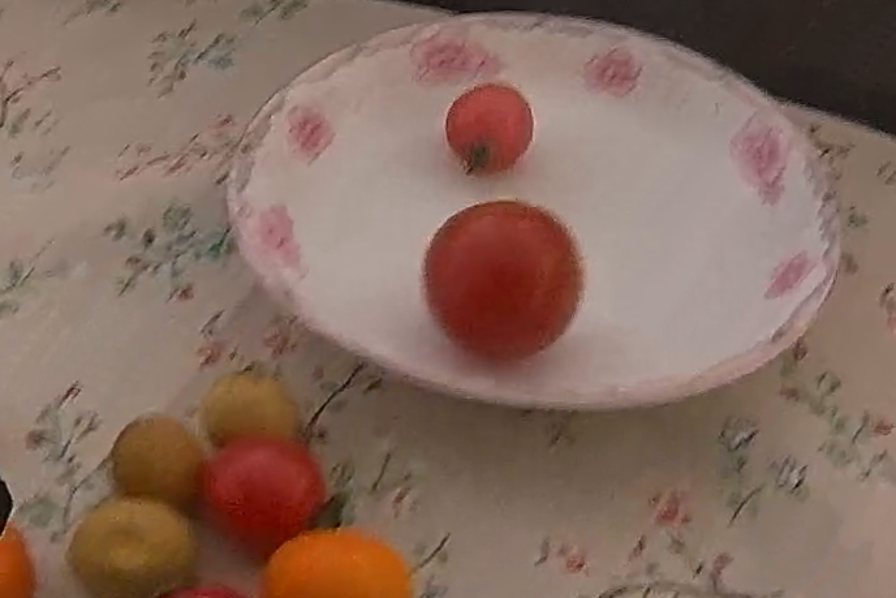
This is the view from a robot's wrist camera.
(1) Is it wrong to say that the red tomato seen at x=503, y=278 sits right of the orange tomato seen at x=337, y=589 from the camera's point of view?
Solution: no
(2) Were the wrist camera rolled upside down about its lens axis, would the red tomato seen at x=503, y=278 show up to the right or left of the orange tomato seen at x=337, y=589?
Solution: left
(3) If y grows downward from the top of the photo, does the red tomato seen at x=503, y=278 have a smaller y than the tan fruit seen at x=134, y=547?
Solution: yes
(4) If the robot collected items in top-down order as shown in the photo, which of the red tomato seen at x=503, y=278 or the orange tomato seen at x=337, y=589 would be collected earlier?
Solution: the red tomato
